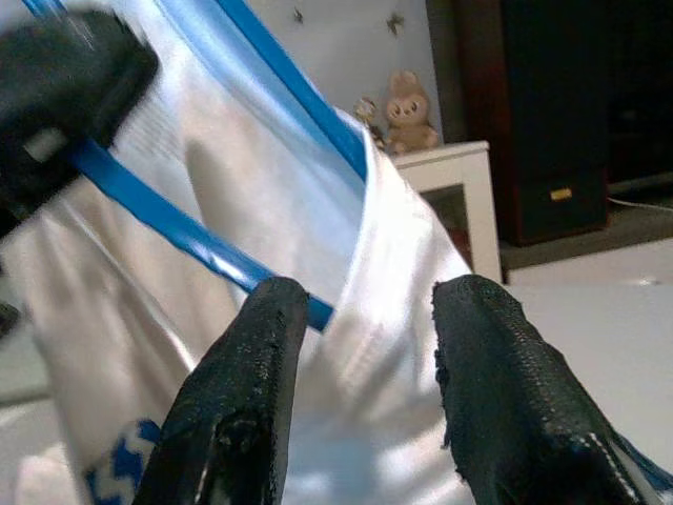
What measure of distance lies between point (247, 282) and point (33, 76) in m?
0.065

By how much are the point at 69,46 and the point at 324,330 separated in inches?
3.56

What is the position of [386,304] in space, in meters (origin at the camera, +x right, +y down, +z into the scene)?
(0.014, 0.016, 0.115)

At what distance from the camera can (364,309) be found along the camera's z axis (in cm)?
11.3

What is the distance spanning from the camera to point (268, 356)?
68 mm

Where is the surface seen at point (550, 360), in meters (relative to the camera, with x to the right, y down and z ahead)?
(0.033, 0.018, 0.066)

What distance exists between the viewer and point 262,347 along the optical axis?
0.070m

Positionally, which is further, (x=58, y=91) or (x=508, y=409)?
(x=58, y=91)

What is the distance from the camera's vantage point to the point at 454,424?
82mm

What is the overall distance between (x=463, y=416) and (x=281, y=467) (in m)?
0.034

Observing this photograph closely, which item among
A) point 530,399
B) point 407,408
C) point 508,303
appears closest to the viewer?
point 530,399

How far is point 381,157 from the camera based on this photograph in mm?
134

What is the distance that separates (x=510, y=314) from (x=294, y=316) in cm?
4.1

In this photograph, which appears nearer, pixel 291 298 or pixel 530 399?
pixel 530 399

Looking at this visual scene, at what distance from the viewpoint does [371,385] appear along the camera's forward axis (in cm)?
11.5

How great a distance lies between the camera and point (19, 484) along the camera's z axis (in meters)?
0.401

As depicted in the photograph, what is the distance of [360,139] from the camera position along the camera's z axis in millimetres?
137

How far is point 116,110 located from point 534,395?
109 millimetres

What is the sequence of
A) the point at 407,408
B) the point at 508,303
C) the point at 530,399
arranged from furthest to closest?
the point at 407,408
the point at 508,303
the point at 530,399

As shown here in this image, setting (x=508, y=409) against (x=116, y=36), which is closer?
(x=508, y=409)

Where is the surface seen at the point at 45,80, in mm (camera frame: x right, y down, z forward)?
(-63, -36, 93)

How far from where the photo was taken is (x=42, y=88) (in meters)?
0.092

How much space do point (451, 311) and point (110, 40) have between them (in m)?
0.102
